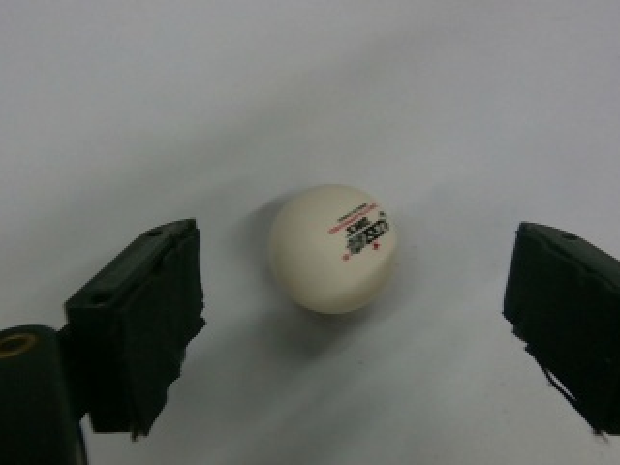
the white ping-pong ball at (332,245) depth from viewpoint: 112 mm
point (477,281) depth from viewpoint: 151 mm
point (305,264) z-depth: 115 mm
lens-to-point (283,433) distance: 136 mm
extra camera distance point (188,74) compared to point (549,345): 81 mm
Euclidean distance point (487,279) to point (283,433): 88 mm
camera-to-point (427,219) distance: 155 mm
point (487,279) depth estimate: 151 mm
